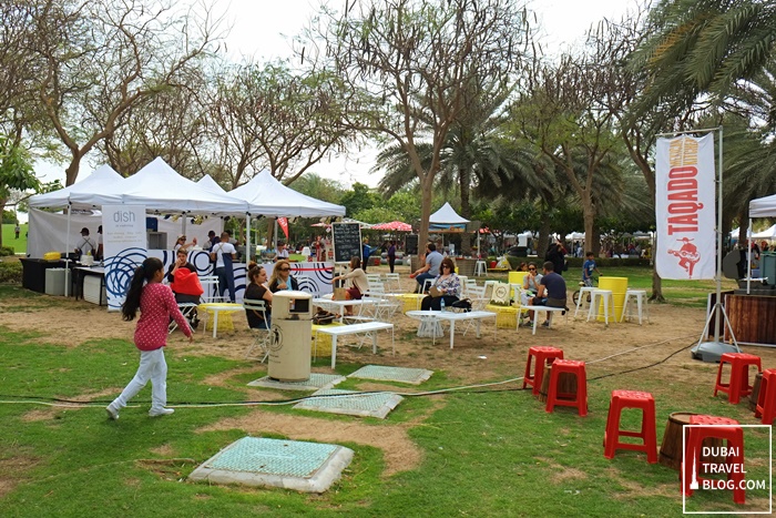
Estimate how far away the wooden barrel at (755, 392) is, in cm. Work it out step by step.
Edge pixels: (760, 372), (750, 410)
True span ≈ 38.6 cm
Apparent span = √((760 − 750)² + (410 − 372)²) = 39 px
Focal length ≈ 650 px
Depth = focal length × true span ÷ apparent span = 650 × 38.6 ÷ 39 = 643.3 cm
